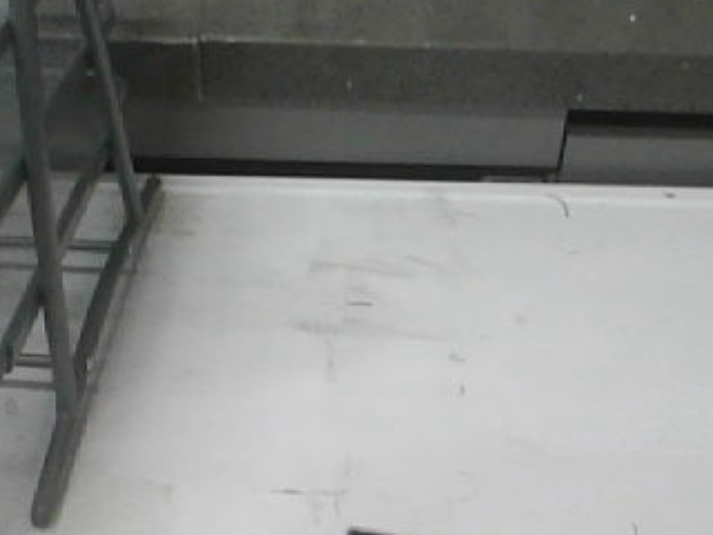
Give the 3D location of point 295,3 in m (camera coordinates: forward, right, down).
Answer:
(0.689, -0.038, -0.162)

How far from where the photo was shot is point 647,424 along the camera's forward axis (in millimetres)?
530

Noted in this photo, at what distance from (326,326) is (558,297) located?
131 mm

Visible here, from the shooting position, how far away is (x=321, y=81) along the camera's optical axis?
665mm

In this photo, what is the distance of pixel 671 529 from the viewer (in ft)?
1.561

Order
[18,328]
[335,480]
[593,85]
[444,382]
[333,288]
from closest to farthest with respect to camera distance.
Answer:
[18,328] → [335,480] → [444,382] → [333,288] → [593,85]

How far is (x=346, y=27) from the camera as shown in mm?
661

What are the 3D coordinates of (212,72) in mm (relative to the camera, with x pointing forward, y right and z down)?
(662, -86, -116)

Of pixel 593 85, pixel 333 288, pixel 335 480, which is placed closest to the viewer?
pixel 335 480

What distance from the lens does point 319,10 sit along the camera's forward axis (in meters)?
0.680

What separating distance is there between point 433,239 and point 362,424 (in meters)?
0.165

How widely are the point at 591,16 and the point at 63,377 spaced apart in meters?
0.389

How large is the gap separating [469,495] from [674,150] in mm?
310

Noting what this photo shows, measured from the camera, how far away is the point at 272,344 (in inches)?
22.50

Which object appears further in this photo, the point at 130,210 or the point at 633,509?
the point at 130,210

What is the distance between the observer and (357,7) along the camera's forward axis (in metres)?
0.685

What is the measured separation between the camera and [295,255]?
638mm

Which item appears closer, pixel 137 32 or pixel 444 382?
pixel 444 382

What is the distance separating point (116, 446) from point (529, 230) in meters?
0.288

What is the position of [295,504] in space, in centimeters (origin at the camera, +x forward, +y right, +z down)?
(48.0, -2.7, 10.5)

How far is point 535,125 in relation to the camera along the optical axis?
686 mm

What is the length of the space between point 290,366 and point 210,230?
134 mm
